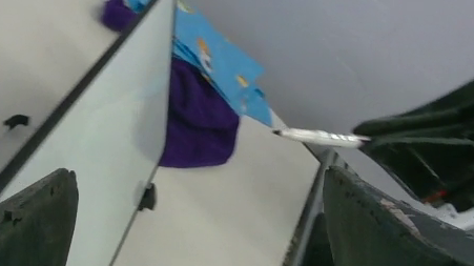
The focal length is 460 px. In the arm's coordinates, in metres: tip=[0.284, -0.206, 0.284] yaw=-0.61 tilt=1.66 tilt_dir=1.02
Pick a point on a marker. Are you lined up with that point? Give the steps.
Marker: pixel (349, 141)
Going straight down, the gripper lands: below the image
Offset right in the image: about 0.157 m
Offset up in the image: about 0.123 m
Image right, in the arm's axes = (cos(yaw), sin(yaw)) = (cos(-0.61), sin(-0.61)) = (0.820, -0.573)
Image up, in the arm's axes = (-sin(yaw), cos(yaw)) = (0.573, 0.820)
Move = offset right * image right + offset up * image up = 0.157 * (0.820, -0.573) + 0.123 * (0.573, 0.820) = (0.199, 0.011) m
Goal = tip + move = (0.284, -0.206) + (0.199, 0.011) = (0.483, -0.195) m
Length of the move = sqrt(0.199^2 + 0.011^2) = 0.199 m
Lined up (within 0.02 m)? 0.199 >= 0.02, so no
